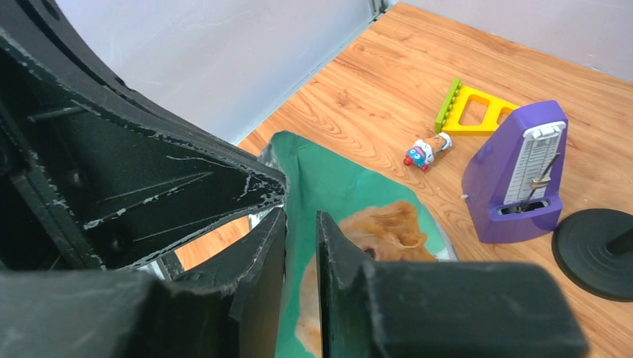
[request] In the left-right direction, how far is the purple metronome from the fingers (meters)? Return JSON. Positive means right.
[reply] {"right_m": 0.219}
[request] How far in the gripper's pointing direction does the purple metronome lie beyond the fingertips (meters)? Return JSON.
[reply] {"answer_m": 0.136}
